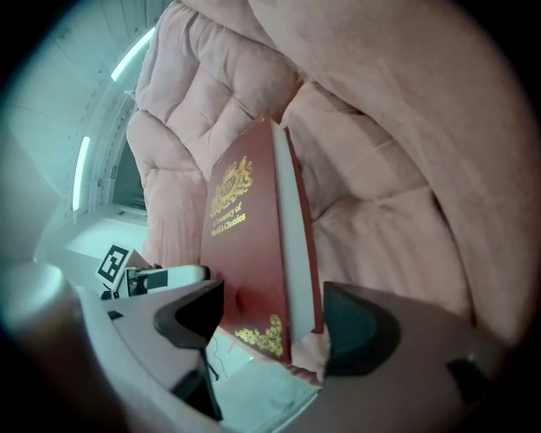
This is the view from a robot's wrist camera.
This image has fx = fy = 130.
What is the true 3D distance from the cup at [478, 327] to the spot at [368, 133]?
Not in the image
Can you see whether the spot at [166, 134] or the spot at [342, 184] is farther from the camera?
The spot at [166, 134]
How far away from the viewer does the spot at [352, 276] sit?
2.9 inches
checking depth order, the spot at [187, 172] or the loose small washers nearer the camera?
Loose small washers not visible
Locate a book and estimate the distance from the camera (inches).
[249, 246], 4.0 inches
